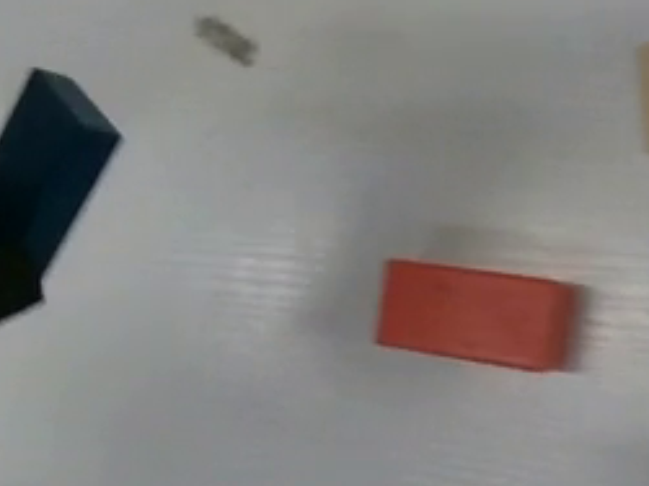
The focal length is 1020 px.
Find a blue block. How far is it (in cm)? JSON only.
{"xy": [55, 146], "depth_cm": 26.0}
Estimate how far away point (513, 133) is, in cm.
35.2
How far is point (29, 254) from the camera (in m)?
0.271
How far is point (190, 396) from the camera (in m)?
0.416
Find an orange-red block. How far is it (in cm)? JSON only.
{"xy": [440, 308], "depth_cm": 33.5}
